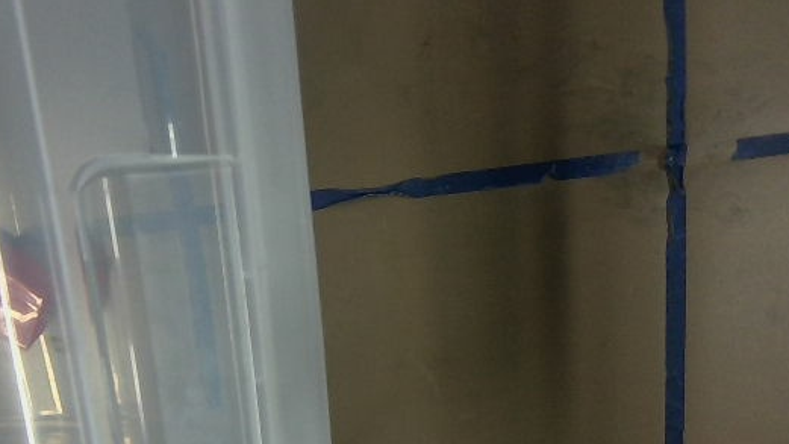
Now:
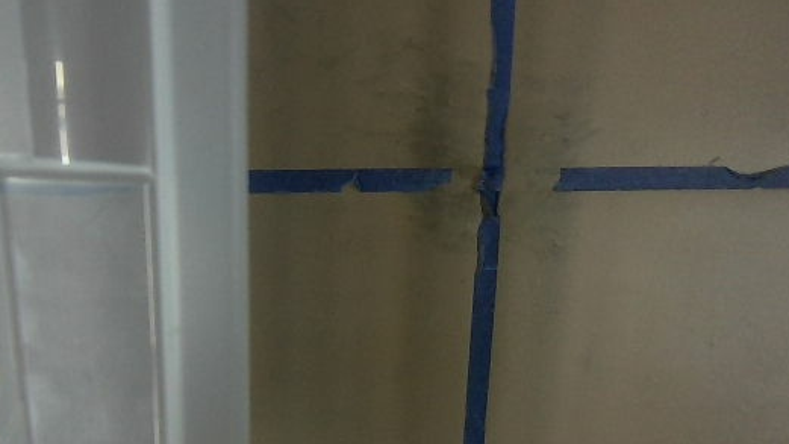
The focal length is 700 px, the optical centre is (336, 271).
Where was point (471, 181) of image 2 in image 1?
[657, 159]
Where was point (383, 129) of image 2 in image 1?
[576, 123]
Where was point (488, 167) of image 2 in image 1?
[672, 145]
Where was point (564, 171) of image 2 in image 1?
[740, 142]
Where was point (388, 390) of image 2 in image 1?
[593, 359]
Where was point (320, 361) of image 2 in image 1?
[530, 338]
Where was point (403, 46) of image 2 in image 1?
[589, 48]
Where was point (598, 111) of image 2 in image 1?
[767, 84]
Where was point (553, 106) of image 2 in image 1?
[726, 85]
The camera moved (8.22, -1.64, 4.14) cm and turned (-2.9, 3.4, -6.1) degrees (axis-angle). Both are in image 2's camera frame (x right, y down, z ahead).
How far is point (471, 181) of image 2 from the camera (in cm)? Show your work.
Match in image 1: (657, 159)
Lens distortion: small
Corrected for the turn = (657, 159) rotated by (2.9, -3.4, 6.1) degrees = (622, 158)
Shift in x = 622 - 471 = 151 px
Pixels from centre = 622 - 336 = 286 px
Depth = (focal length * move right - pixels from centre * move ahead) / shift = (700 * 8.22 - 286 * 4.14) / 151 = (5754 - 1184.04) / 151 = 4569.96 / 151 = 30.3 cm
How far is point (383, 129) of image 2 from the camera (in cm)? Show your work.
Match in image 1: (576, 123)
Lens distortion: small
Corrected for the turn = (576, 123) rotated by (2.9, -3.4, 6.1) degrees = (549, 113)
Shift in x = 549 - 383 = 166 px
Pixels from centre = 549 - 336 = 213 px
Depth = (focal length * move right - pixels from centre * move ahead) / shift = (700 * 8.22 - 213 * 4.14) / 166 = (5754 - 881.82) / 166 = 4872.18 / 166 = 29.4 cm
